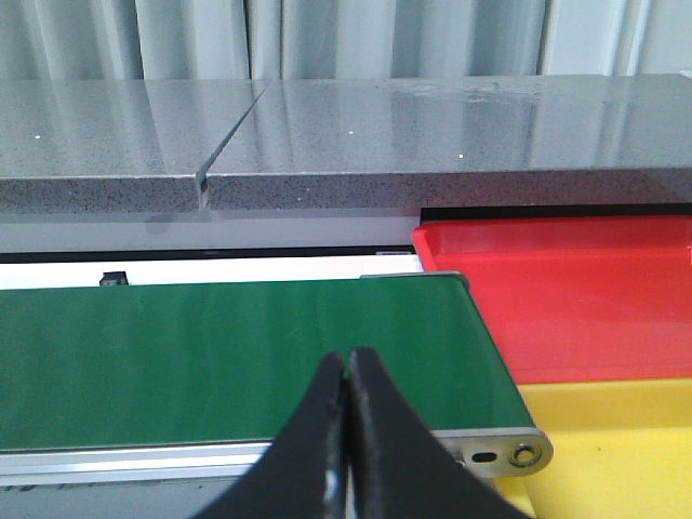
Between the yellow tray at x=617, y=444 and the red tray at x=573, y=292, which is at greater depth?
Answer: the red tray
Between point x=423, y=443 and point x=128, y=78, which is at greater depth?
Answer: point x=128, y=78
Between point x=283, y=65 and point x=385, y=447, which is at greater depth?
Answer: point x=283, y=65
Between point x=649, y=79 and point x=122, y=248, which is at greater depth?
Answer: point x=649, y=79
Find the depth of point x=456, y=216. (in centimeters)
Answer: 56 cm
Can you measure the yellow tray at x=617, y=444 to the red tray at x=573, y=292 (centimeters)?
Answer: 19 cm
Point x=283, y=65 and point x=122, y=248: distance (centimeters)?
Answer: 64 cm
